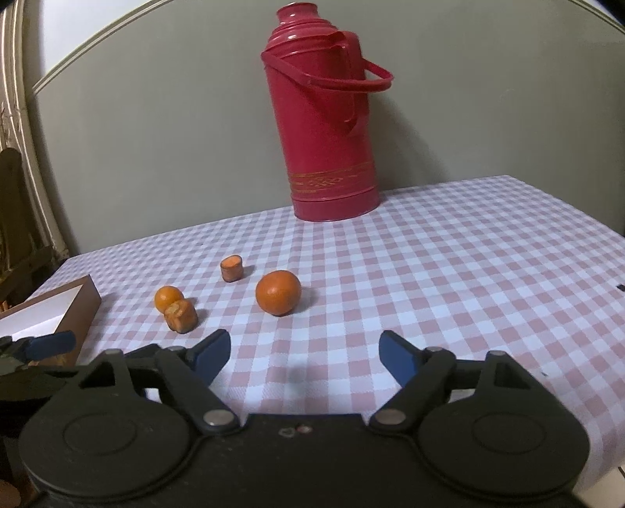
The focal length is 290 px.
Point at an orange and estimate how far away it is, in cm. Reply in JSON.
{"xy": [278, 290], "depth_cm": 24.6}
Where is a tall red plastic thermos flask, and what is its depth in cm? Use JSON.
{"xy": [315, 66], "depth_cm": 34.0}
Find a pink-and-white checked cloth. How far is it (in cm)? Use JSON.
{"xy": [474, 267], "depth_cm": 26.1}
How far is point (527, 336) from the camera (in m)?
0.17
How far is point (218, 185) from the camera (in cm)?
58.1
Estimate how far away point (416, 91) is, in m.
0.47
